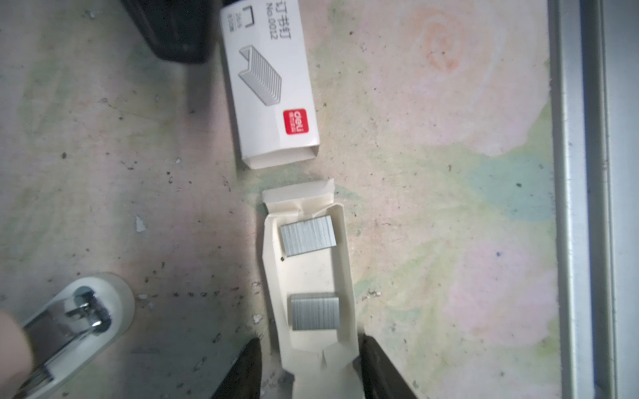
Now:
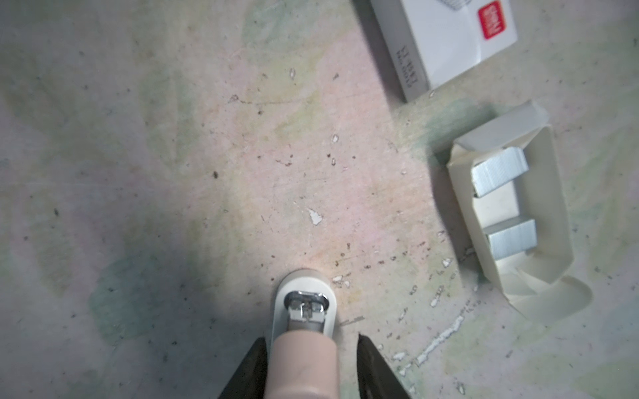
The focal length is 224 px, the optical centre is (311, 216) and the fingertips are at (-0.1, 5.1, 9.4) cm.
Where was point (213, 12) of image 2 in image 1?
[111, 36]
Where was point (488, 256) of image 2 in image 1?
[282, 323]
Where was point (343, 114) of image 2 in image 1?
[190, 143]
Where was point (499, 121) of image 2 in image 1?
[294, 185]
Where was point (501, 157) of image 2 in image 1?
[311, 223]
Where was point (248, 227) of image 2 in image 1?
[74, 213]
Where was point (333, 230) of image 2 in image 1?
[152, 243]
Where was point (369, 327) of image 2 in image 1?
[160, 366]
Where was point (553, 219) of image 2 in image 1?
[350, 303]
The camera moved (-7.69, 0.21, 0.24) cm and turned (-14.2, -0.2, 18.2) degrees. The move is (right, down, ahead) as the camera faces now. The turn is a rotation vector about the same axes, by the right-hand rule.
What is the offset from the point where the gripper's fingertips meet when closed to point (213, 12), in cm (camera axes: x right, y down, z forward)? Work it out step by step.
Match in image 1: (111, 36)
Lens distortion: small
Corrected for the turn = (111, 36) rotated by (14.2, 0.2, -18.2) degrees = (-1, 22)
Parallax in x = -1 - 213 = -214 px
Pixels from centre = -1 - 311 = -312 px
Depth = (focal length · move right - pixels from centre · move ahead) / parallax = (224 · (-7.69) - (-312) · 0.24) / (-214) = (-1722.56 - (-74.88)) / (-214) = -1647.68 / (-214) = 7.7 cm
Right of the camera ≈ -3.4 cm
Down from the camera ≈ -6.6 cm
From the fingertips = (right, down, depth) - fingertips = (-3.4, -6.6, 7.7) - (-0.1, 5.1, 9.4) = (-3.3, -11.7, -1.7) cm
Between the fingers? no
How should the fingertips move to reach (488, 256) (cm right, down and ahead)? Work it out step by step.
Match in image 1: (282, 323)
Lens distortion: small
Corrected for the turn = (282, 323) rotated by (14.2, 0.2, -18.2) degrees = (309, 265)
Parallax in x = 309 - 488 = -179 px
Pixels from centre = 309 - 311 = -2 px
Depth = (focal length · move right - pixels from centre · move ahead) / parallax = (224 · (-7.69) - (-2) · 0.24) / (-179) = (-1722.56 - (-0.48)) / (-179) = -1722.08 / (-179) = 9.6 cm
Right of the camera = (x - centre x) · depth / focal length = (488 - 311) · 9.6 / 224 = 7.6 cm
Down from the camera = (y - centre y) · depth / focal length = (256 - 216) · 9.6 / 224 = 1.7 cm
From the fingertips = (right, down, depth) - fingertips = (7.6, 1.7, 9.6) - (-0.1, 5.1, 9.4) = (7.7, -3.4, 0.2) cm
Between the fingers? no
